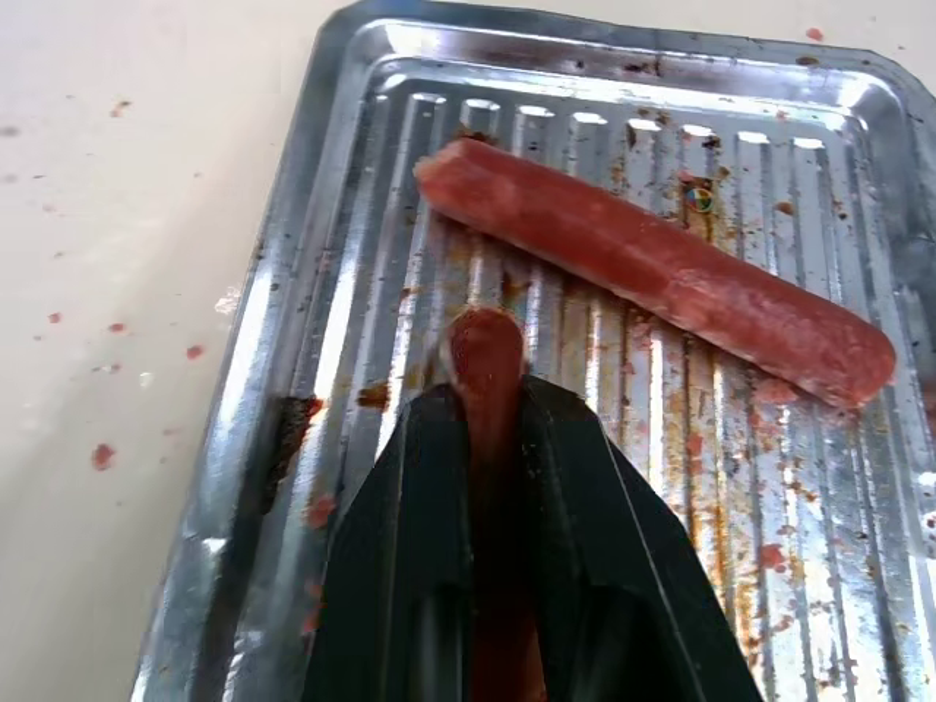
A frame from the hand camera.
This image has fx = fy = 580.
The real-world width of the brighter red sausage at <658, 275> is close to 0.018 m.
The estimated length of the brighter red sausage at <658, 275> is 0.103 m.
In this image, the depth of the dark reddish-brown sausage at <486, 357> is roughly 0.097 m.
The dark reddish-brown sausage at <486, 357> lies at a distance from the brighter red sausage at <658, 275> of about 0.043 m.
